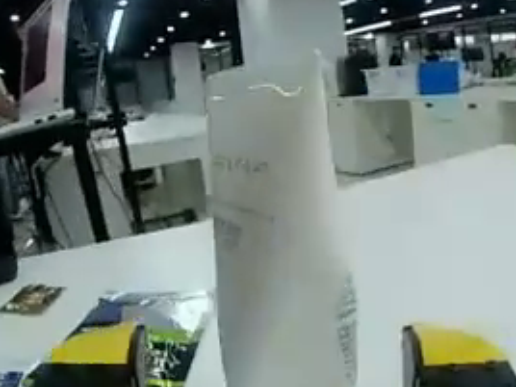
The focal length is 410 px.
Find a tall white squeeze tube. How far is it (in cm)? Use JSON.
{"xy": [287, 307], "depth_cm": 9.8}
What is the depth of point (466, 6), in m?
4.88
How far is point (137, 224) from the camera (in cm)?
163.2
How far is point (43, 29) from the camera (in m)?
0.69
